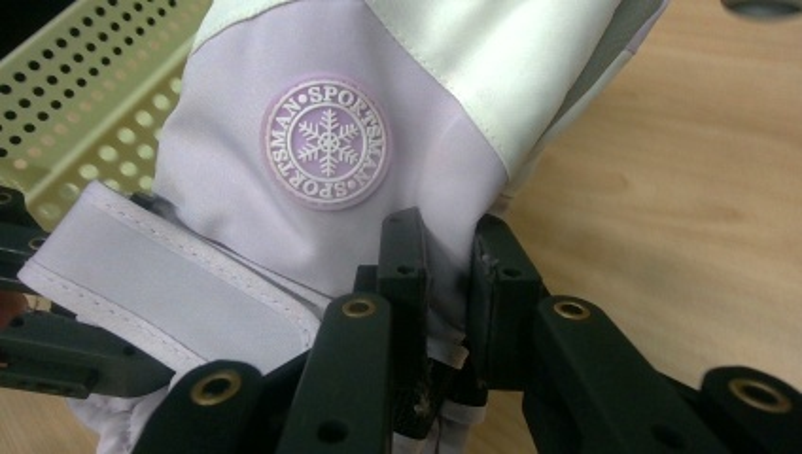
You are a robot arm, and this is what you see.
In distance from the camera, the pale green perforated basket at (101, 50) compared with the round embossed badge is farther.
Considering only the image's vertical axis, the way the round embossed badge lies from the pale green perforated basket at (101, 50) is down.
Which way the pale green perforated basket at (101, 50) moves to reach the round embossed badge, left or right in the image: right.
